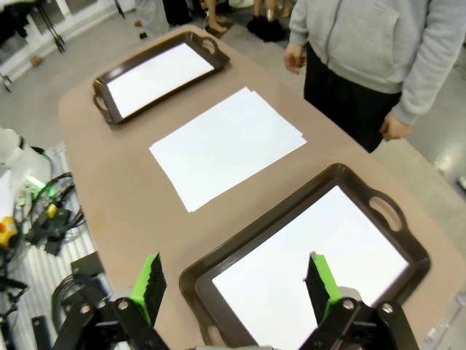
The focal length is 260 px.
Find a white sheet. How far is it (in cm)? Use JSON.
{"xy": [240, 136], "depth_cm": 58.7}
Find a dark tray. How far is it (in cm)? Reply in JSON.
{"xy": [212, 311], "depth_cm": 40.8}
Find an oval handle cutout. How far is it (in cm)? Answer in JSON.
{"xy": [377, 203], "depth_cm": 45.7}
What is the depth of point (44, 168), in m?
0.72
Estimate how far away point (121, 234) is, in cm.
50.5
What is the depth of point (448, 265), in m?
0.38
